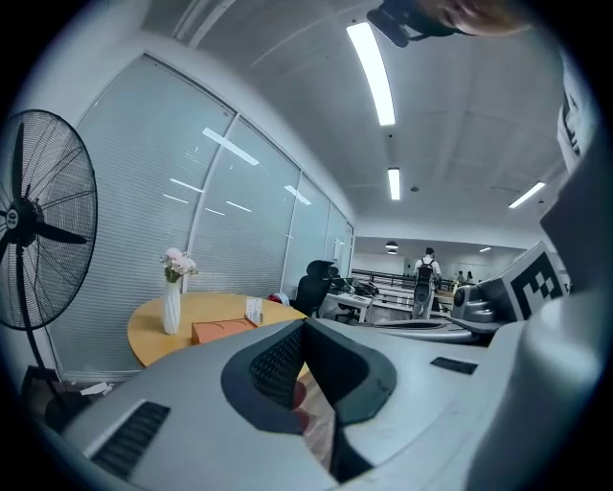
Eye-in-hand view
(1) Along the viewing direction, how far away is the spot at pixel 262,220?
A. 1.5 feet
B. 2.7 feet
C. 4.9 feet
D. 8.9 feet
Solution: C
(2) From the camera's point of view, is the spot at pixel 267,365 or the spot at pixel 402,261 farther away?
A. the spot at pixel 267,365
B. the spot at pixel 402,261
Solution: B
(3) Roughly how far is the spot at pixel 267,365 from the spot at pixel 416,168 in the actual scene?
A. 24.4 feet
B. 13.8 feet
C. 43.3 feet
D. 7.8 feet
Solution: B
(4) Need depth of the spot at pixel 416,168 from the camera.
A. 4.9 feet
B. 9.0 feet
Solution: B
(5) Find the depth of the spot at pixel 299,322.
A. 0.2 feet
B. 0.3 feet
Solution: B
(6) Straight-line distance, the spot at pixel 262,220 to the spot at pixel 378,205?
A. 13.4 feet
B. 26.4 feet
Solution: A
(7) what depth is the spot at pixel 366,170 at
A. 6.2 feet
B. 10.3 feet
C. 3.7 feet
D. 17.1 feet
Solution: B
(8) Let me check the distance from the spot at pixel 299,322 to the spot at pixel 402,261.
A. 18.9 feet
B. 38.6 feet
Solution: A
